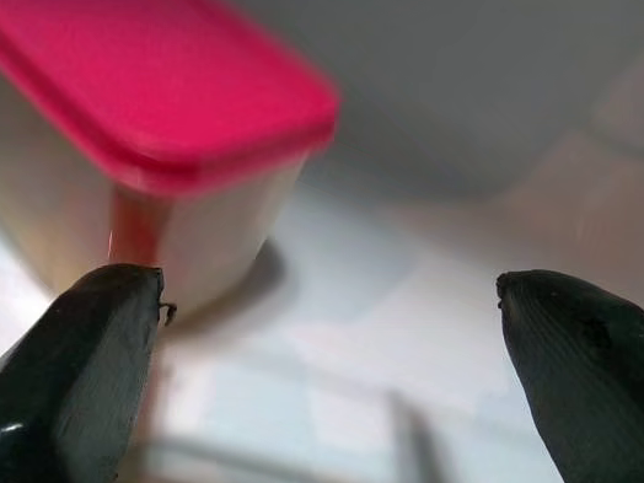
Looking through the camera, point (382, 409) is about 16 cm away.
The camera is separated from point (633, 436) by 7 cm.
The camera is separated from point (248, 450) by 13 cm.
Along the camera's viewing axis, point (246, 460) is 13 cm out.
Along the camera's viewing axis, point (140, 80) is 10 cm out.
distance from point (140, 80) to point (633, 436) is roughly 11 cm
